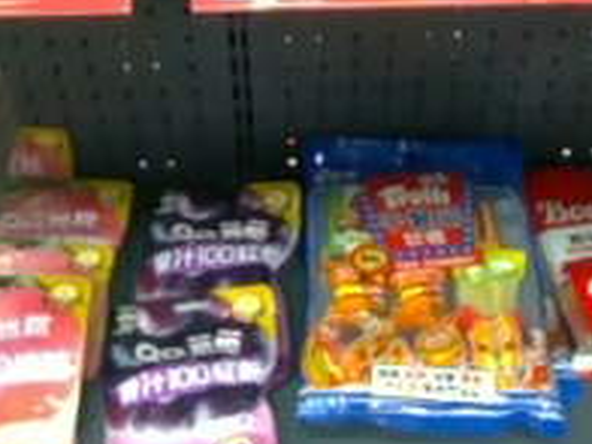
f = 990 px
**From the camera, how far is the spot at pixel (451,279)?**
Its depth is about 65.3 cm.

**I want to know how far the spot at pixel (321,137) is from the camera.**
Approximately 74.8 cm.

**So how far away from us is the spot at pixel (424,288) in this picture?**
64.8 cm.

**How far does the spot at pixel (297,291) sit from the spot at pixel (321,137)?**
I'd say 13.5 cm.

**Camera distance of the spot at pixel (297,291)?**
About 67.5 cm.

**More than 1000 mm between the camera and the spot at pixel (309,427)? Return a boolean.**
False

